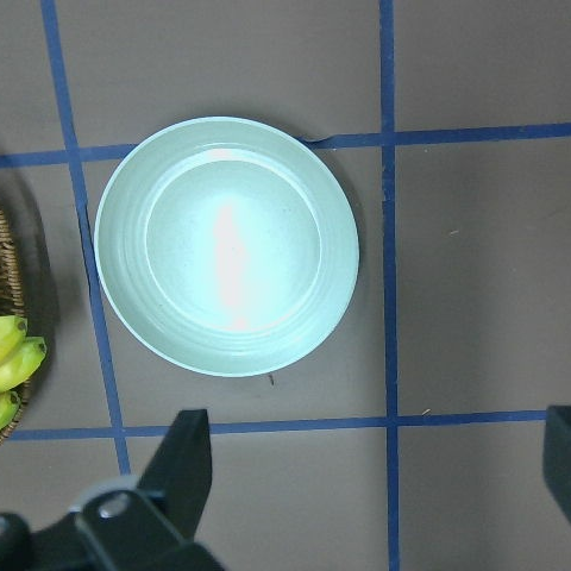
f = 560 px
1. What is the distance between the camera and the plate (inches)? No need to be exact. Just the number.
17
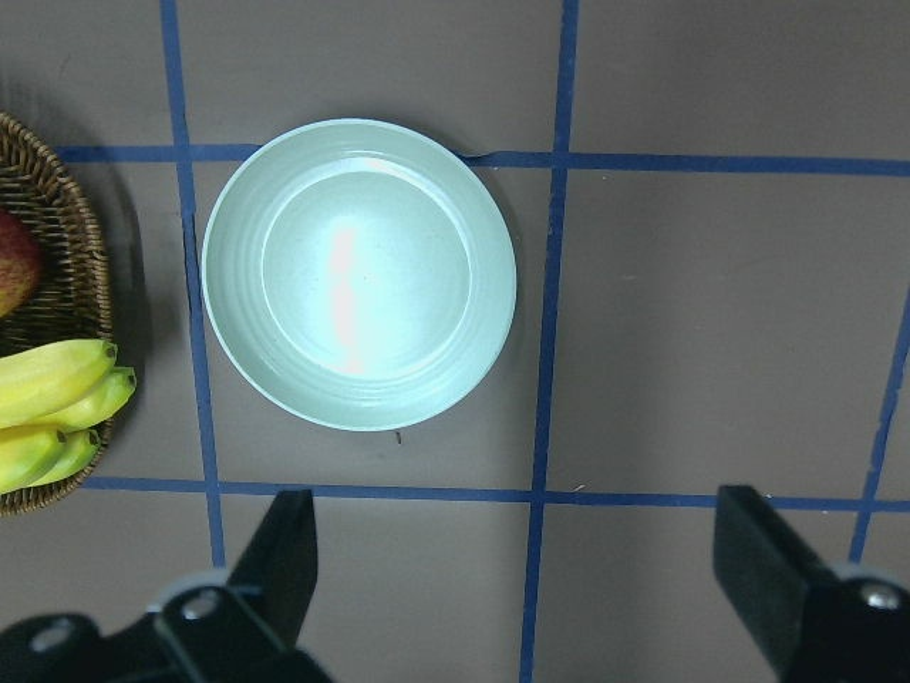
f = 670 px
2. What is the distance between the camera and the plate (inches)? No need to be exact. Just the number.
17
